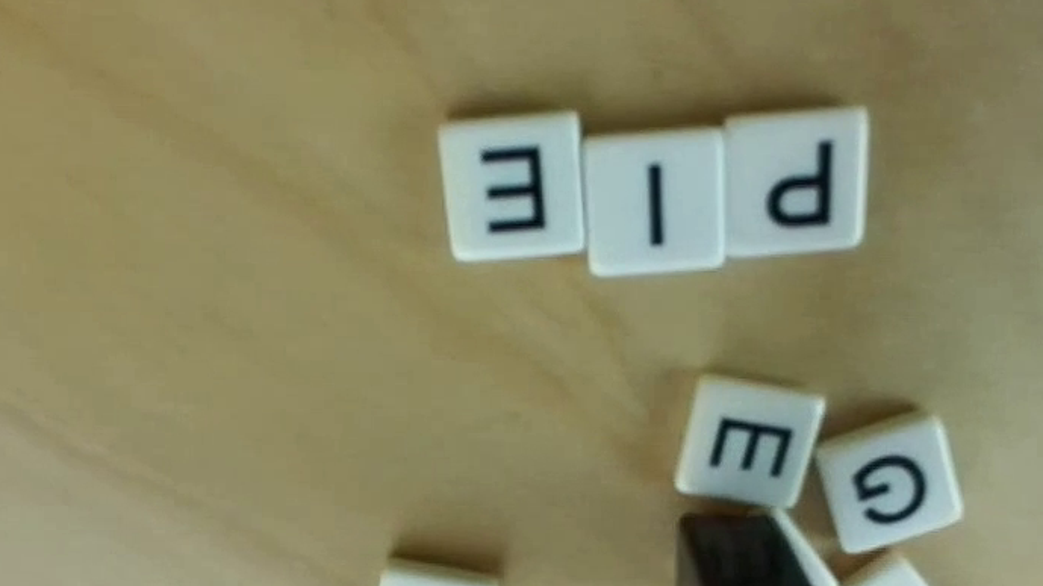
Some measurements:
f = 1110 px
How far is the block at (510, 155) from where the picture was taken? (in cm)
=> 14.7cm
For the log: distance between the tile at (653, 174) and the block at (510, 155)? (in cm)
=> 1.9cm
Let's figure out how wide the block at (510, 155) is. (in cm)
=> 1.8cm
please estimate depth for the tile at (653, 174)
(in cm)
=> 14.8cm
